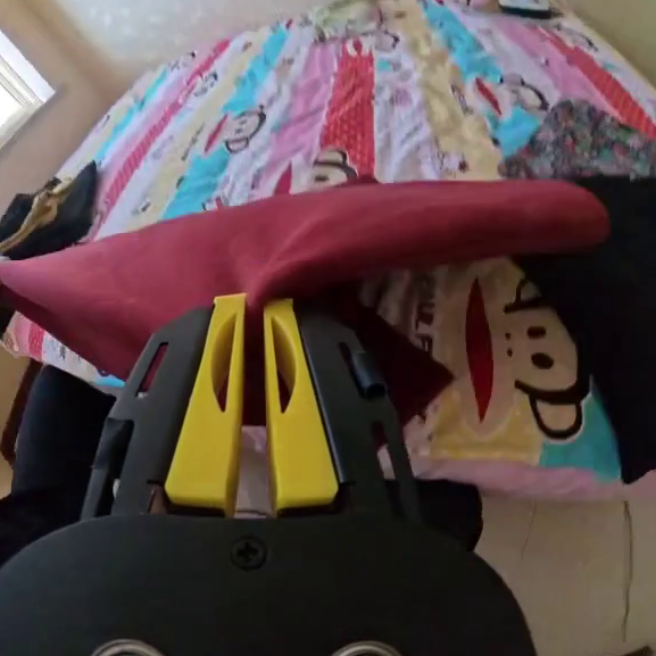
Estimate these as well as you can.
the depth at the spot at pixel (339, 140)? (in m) 0.599 m
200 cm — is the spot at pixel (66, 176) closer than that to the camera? Yes
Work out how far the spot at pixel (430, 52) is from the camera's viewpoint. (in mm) 706 mm
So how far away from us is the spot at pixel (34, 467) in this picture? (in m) 0.399 m
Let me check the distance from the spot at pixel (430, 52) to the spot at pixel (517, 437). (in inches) 38.6 in
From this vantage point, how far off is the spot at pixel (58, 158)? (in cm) 135.5 cm
